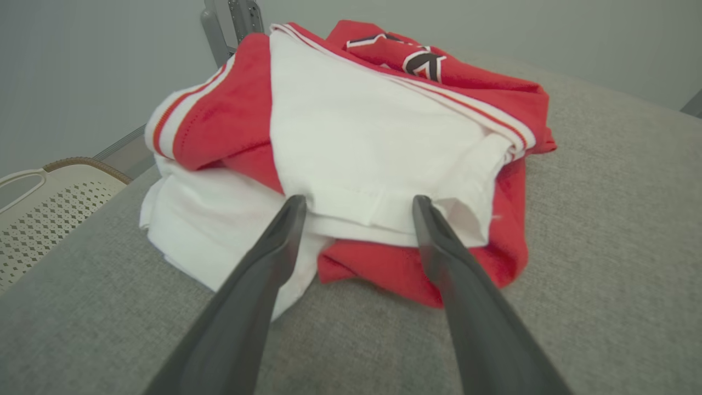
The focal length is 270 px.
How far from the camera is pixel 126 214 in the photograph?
143 mm

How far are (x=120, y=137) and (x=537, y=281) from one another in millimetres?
731

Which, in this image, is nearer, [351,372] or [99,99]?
[351,372]

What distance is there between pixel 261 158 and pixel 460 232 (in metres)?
0.088

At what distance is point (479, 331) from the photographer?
60mm

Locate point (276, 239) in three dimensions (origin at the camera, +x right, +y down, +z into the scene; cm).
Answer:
(-2.2, 1.5, 8.0)

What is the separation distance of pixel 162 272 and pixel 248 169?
60 millimetres

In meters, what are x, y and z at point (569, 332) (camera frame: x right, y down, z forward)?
(0.085, 0.056, 0.100)

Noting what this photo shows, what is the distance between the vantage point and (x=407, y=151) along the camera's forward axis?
11.5cm

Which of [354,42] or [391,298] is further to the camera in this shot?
[354,42]

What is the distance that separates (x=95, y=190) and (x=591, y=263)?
660mm

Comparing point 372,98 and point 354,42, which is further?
point 354,42

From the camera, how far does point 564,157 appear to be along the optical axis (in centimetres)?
16.1

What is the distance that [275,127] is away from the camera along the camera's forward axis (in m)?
0.118

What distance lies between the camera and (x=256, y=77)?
140mm

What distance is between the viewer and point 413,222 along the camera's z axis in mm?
100

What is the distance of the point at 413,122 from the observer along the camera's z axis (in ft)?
0.395
